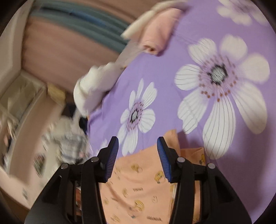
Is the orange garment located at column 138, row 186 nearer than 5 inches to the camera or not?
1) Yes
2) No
2
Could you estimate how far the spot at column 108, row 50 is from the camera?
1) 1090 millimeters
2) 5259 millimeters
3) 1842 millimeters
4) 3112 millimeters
1
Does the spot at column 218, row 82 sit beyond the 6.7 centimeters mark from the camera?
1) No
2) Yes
2
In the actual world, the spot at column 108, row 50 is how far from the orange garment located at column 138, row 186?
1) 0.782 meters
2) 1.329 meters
2
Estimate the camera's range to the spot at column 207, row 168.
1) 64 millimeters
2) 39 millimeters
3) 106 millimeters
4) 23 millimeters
1
